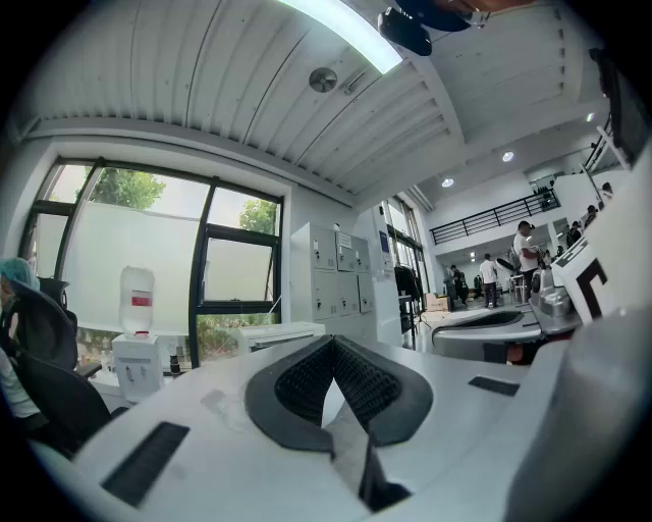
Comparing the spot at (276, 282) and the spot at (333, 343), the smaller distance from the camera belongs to the spot at (333, 343).
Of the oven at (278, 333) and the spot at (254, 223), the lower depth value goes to the oven at (278, 333).
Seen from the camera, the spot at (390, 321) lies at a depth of 6.0 ft.
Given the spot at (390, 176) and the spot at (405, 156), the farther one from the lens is the spot at (390, 176).
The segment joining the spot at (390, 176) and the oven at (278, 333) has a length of 8.0 ft.
